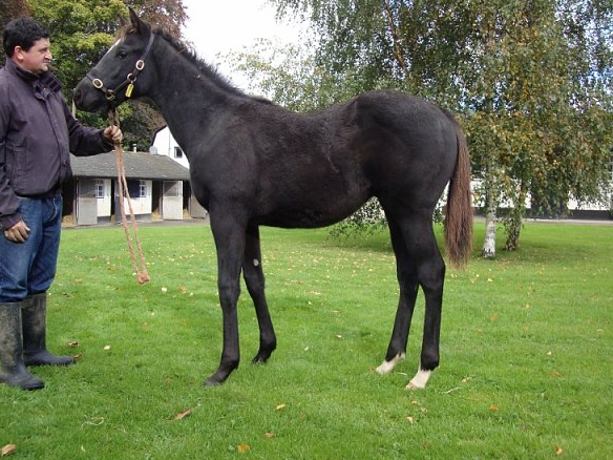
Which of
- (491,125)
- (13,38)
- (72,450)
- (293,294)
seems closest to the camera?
(72,450)

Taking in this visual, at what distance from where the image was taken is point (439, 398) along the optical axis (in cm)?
414

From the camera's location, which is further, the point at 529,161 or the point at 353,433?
the point at 529,161

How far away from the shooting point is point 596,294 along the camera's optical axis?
893cm

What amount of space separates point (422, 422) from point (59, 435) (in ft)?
8.12

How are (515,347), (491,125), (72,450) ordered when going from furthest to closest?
(491,125)
(515,347)
(72,450)

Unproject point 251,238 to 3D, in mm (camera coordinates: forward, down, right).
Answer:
(4832, 82, -510)

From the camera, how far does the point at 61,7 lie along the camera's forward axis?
1261 inches

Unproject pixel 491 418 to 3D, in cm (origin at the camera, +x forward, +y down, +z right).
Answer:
(380, 137, 135)

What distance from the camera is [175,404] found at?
4.00 meters

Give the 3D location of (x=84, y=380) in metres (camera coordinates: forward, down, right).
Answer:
(4.48, 1.28, -1.89)

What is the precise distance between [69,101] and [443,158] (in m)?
32.6

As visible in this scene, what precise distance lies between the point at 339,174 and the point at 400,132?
601 mm

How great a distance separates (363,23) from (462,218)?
11723 millimetres

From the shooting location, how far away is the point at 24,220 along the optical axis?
426 centimetres

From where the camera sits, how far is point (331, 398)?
163 inches

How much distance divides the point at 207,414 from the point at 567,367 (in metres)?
3.40

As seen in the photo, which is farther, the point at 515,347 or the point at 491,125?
the point at 491,125

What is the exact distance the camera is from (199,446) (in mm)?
3343

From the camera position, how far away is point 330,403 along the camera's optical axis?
13.2 ft

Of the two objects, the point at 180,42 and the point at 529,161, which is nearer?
the point at 180,42

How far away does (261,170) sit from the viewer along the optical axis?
14.5 ft

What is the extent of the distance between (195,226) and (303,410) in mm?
25891
